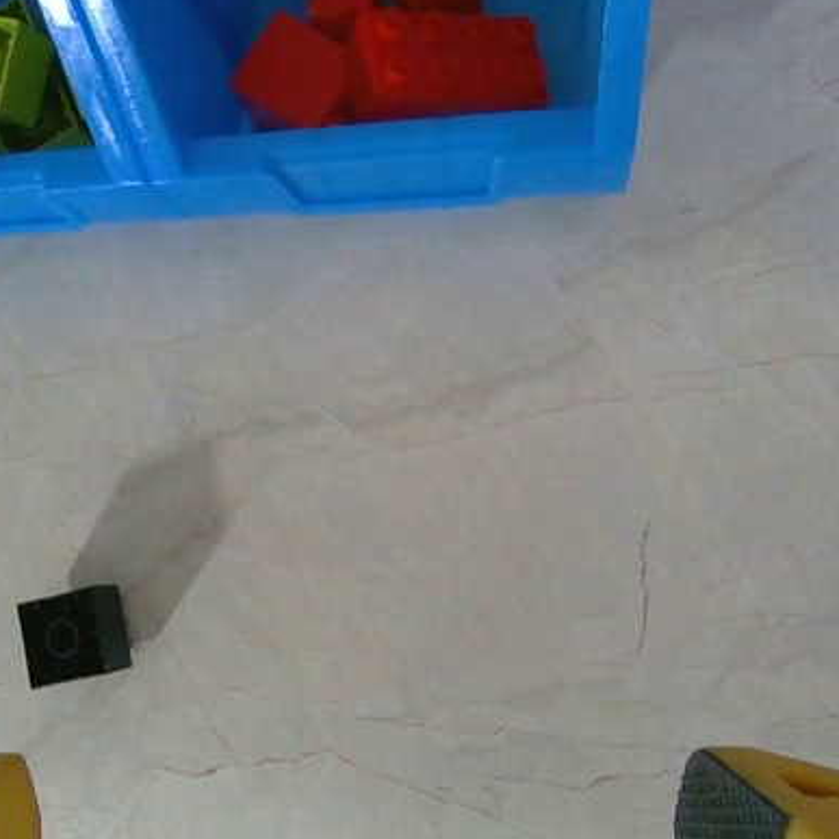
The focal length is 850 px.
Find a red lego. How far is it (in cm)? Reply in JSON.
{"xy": [421, 63], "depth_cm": 27.1}
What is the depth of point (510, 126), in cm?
25.3
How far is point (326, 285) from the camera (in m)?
0.32
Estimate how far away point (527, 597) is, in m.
0.29
